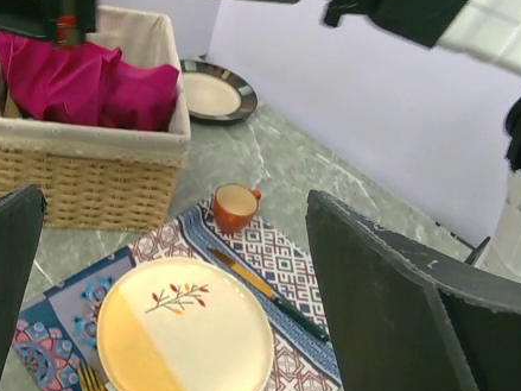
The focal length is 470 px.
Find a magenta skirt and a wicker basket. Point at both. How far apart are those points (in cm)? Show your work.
Magenta skirt: at (83, 82), depth ≈ 56.4 cm
Wicker basket: at (76, 171), depth ≈ 57.4 cm
Offset in the image plane ≈ 10.9 cm
Depth offset = 57.4 − 56.4 = 1.0 cm
Straight-line distance = √(offset in the image plane² + depth offset²) = √(10.9² + 1.0²) = 10.9 cm
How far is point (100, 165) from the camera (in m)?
0.573
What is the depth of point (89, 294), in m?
0.560
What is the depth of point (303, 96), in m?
1.002
